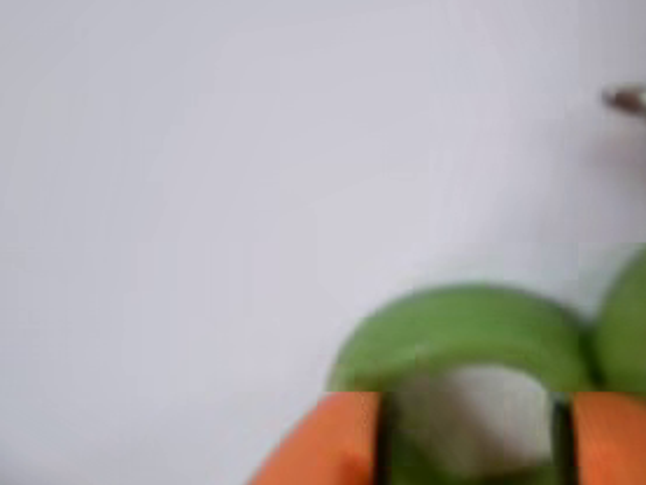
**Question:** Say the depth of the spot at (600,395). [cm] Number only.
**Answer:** 6.9

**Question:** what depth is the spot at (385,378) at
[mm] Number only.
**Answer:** 74

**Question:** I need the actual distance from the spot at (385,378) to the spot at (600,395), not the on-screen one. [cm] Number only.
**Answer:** 2.0

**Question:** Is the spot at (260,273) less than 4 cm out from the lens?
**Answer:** No

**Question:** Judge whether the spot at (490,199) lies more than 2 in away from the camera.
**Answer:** Yes

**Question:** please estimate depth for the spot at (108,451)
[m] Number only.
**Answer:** 0.089

